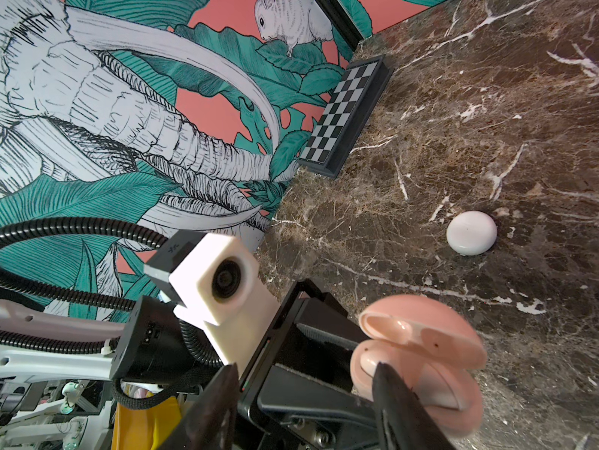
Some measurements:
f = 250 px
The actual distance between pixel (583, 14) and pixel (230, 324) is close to 50.3 centimetres.
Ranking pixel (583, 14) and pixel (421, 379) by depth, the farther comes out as pixel (583, 14).
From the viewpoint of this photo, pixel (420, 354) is 9.8 centimetres away.
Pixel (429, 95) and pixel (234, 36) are 45.3 centimetres apart.
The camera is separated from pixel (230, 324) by 14.3 centimetres.
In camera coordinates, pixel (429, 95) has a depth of 43.8 centimetres.
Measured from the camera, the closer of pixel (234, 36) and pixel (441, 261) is pixel (441, 261).
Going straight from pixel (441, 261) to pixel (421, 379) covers 26.1 centimetres.
